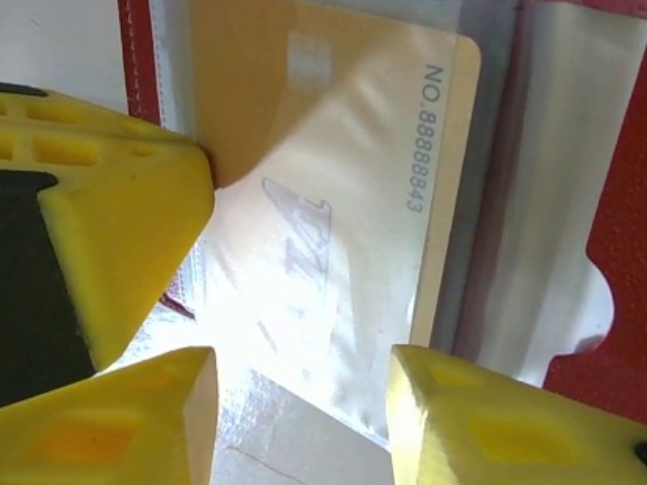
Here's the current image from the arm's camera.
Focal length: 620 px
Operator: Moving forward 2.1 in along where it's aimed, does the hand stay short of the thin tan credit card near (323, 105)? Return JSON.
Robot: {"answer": false}
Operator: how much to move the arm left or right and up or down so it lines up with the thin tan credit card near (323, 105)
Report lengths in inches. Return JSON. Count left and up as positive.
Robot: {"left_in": -0.1, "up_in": 1.4}
